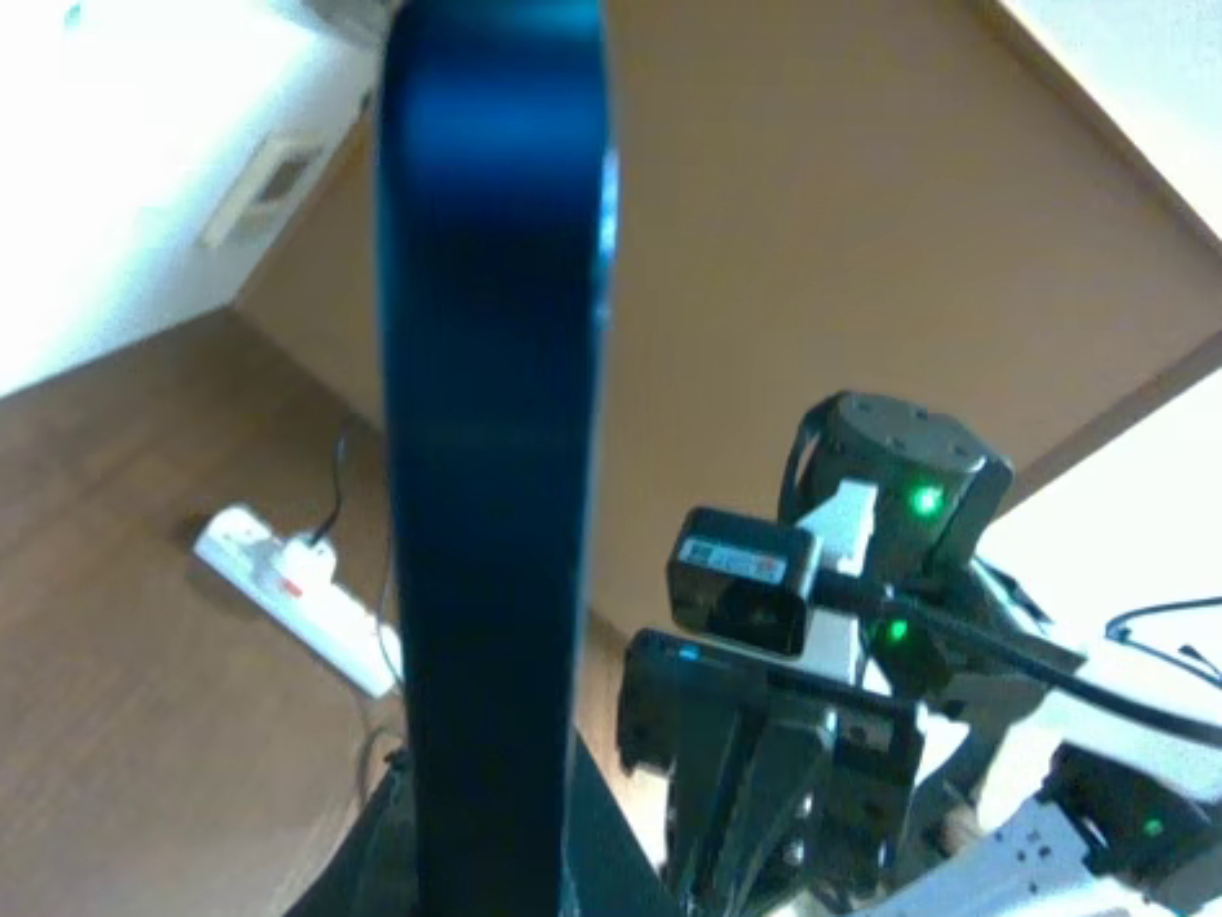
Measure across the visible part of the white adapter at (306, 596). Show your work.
True size ≈ 6.6 cm
Edge pixels: (284, 623), (335, 561)
Size in pixels = √((335 - 284)² + (623 - 561)²) = 80 px
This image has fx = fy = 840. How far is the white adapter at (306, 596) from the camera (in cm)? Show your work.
Distance from the camera = focal length · true size / size in pixels = 840 · 6.6 / 80 = 69.3 cm
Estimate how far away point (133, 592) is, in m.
0.622
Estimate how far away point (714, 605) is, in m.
0.264
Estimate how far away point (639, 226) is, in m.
0.921
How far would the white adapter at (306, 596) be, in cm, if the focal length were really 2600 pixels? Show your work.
Distance from the camera = focal length · true size / size in pixels = 2600 · 6.6 / 80 = 214.5 cm
